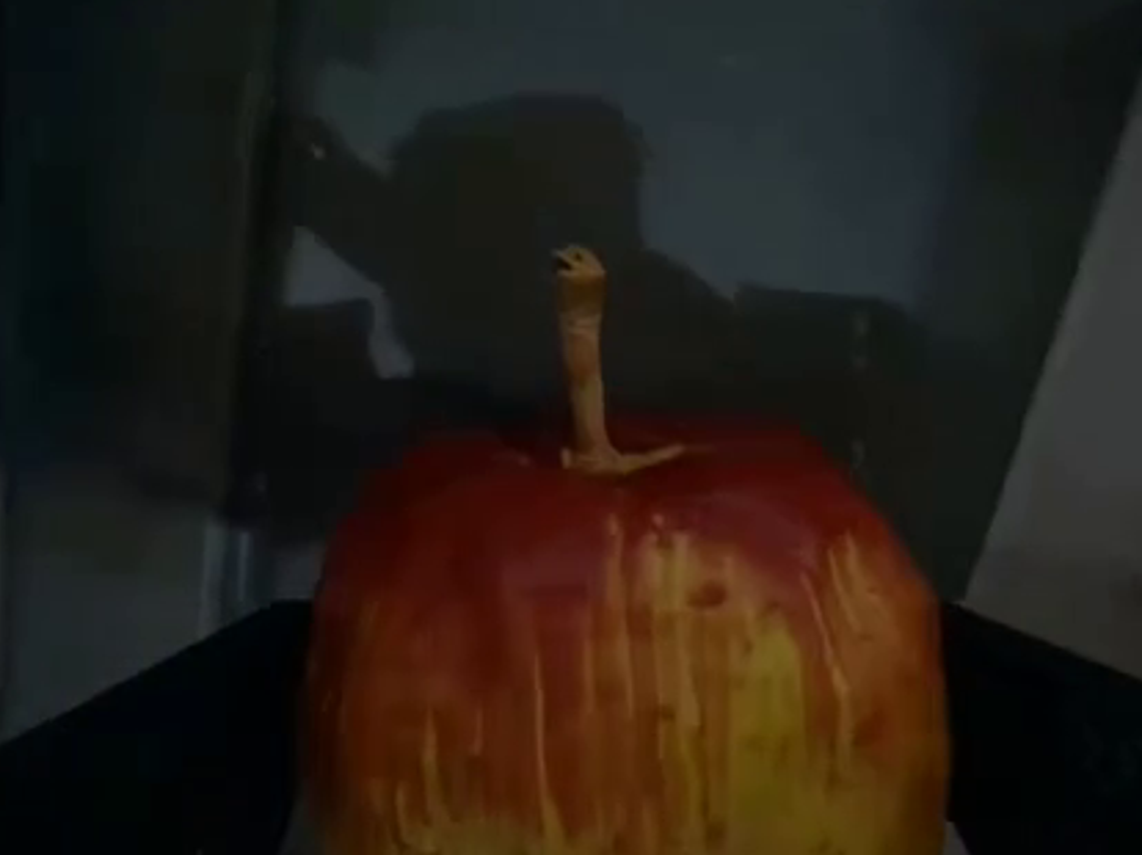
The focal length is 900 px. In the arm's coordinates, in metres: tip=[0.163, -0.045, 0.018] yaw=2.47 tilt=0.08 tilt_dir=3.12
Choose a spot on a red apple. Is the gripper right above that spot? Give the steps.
Red apple: pixel (624, 707)
Where the gripper would land: (623, 643)
Gap right in the picture ≈ -0.004 m
Gap up in the picture ≈ 0.010 m, after correcting for the viewing angle (in raw pixels, the point is below the landing spot)
Picture right, in the arm's axes = (cos(yaw), sin(yaw)) = (cos(2.47), sin(2.47)) = (-0.783, 0.622)
Picture up, in the arm's axes = (-sin(yaw), cos(yaw)) = (-0.622, -0.783)
Move = gap right * picture right + gap up * picture up = -0.004 * (-0.783, 0.622) + 0.010 * (-0.622, -0.783) = (-0.003, -0.010) m
New position = tip + move = (0.163, -0.045) + (-0.003, -0.010) = (0.160, -0.055) m
Distance to move = sqrt((-0.003)^2 + (-0.010)^2) = 0.010 m
Lined up (within 0.02 m)? 0.010 < 0.02, so yes
